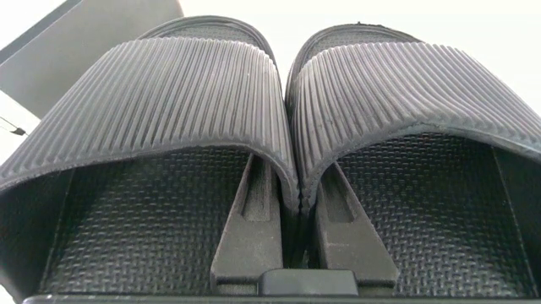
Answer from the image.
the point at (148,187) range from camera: 11.8 cm
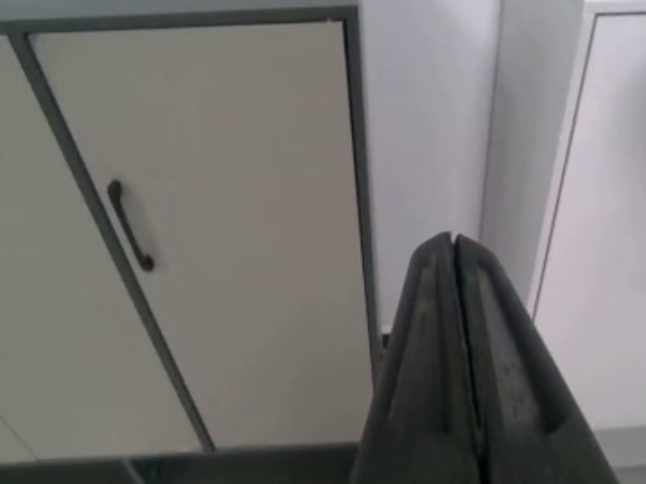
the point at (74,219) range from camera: 66.2 cm
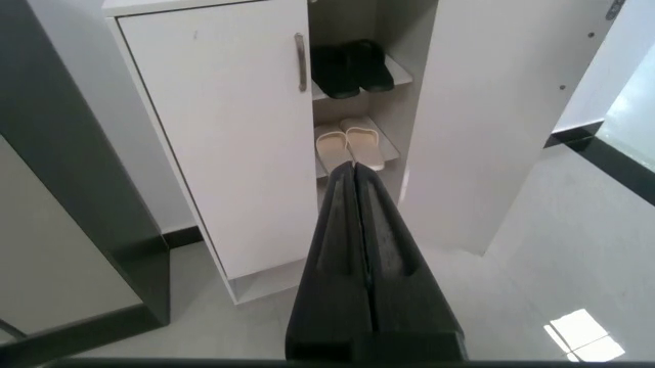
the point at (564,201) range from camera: 135.0 cm
